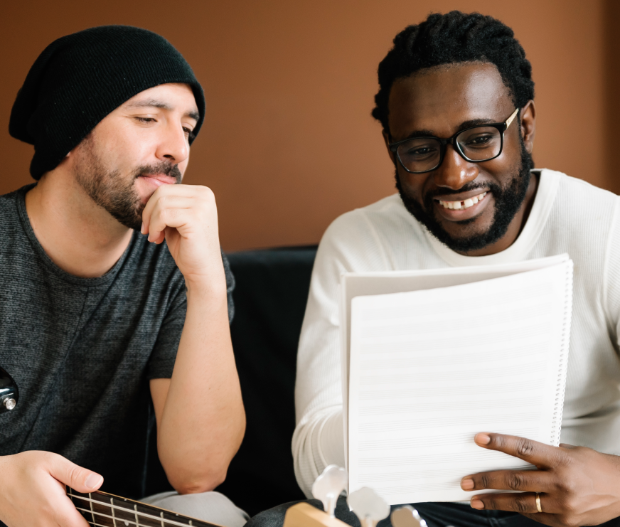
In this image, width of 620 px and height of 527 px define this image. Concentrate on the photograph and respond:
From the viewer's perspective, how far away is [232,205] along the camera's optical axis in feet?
6.66

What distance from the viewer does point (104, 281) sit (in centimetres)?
127

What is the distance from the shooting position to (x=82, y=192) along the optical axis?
125 centimetres

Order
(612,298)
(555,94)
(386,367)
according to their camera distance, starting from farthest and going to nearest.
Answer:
(555,94) → (612,298) → (386,367)

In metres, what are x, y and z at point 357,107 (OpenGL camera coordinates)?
(0.15, 0.51, -1.91)

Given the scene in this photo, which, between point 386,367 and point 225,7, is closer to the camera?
point 386,367

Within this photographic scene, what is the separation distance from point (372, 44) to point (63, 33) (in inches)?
43.1

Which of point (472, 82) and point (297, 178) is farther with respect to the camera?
point (297, 178)

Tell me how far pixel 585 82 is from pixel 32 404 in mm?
1714

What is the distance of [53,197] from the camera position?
1.27 metres

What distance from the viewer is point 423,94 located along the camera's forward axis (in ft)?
3.70

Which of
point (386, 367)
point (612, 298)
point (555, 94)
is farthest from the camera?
point (555, 94)

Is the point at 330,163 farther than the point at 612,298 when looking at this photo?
Yes

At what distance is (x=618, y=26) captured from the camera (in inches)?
67.8

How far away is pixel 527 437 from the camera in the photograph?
81cm

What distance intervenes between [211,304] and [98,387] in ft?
1.23

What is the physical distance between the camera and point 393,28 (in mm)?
1857

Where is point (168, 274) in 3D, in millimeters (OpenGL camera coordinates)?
(-327, -25, -1346)

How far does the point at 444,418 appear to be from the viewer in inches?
30.2

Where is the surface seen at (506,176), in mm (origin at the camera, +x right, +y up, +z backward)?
(386, 172, -1154)

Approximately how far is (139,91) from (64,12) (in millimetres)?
1132

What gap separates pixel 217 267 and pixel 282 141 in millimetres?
952

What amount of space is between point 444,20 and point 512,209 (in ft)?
1.33
